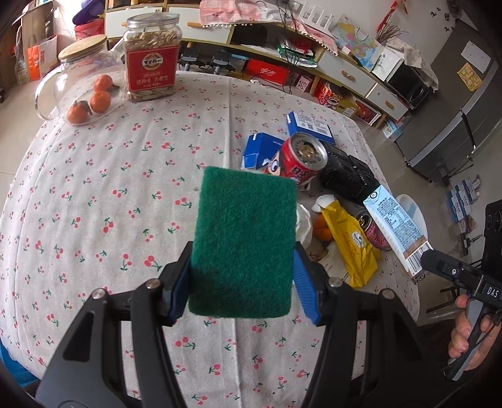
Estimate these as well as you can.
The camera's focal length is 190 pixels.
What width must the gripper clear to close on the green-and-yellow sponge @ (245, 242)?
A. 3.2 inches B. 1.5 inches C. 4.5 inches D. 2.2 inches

D.

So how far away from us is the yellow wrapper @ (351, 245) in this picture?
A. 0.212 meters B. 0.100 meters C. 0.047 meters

A.

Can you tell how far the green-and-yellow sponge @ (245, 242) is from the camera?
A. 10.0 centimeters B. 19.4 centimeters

A.

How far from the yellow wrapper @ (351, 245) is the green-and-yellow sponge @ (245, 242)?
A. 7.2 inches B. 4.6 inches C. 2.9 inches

A.

